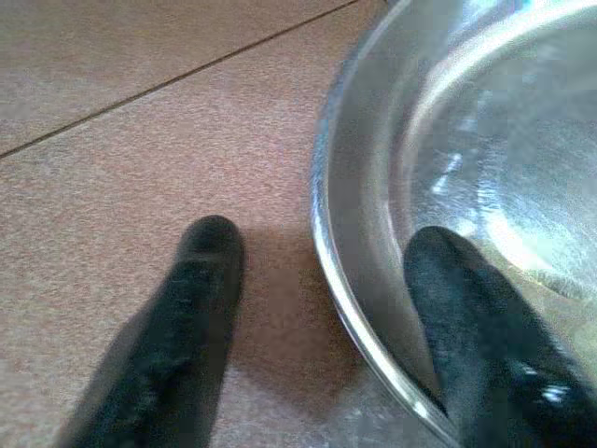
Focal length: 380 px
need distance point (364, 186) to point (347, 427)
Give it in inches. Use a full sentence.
Point (364, 186) and point (347, 427) sit about 2.6 in from each other.
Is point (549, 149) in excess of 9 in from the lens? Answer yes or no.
no
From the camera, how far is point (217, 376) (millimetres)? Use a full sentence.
In camera coordinates, point (217, 376) has a depth of 74 mm.
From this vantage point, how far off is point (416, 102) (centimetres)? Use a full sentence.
In camera coordinates, point (416, 102) has a depth of 12.5 cm.
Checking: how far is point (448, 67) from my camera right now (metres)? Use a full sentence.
In this image, the depth of point (448, 67) is roughly 0.129 m.
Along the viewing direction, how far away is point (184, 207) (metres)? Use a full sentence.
Relative to the camera, point (184, 207) sits at a depth of 0.112 m.
